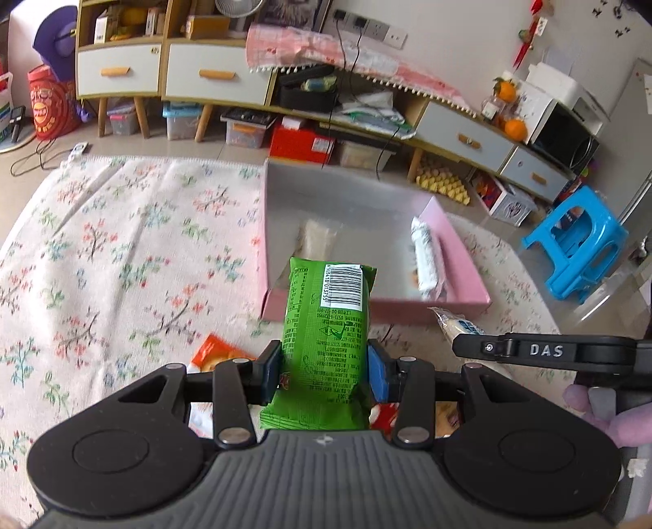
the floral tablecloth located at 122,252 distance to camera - 0.257m.
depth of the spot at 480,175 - 1.383m.
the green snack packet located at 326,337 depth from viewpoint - 0.145m.
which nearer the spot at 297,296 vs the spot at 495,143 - The spot at 297,296.
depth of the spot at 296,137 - 1.014m.
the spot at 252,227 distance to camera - 0.334m.
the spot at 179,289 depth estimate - 0.257m.
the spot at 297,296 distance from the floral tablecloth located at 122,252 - 0.215m.
